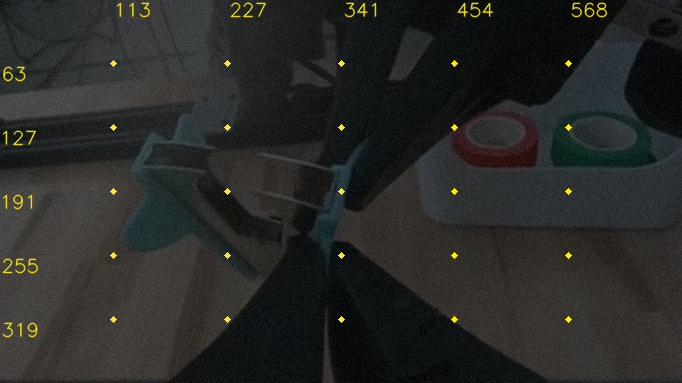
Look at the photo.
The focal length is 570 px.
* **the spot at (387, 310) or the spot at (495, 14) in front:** spot at (387, 310)
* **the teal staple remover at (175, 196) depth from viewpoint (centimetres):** 12
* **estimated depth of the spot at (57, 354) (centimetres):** 38
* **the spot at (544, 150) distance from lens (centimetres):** 49
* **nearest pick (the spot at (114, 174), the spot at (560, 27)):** spot at (560, 27)
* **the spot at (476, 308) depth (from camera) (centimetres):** 38
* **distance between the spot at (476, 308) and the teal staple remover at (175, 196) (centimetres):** 30
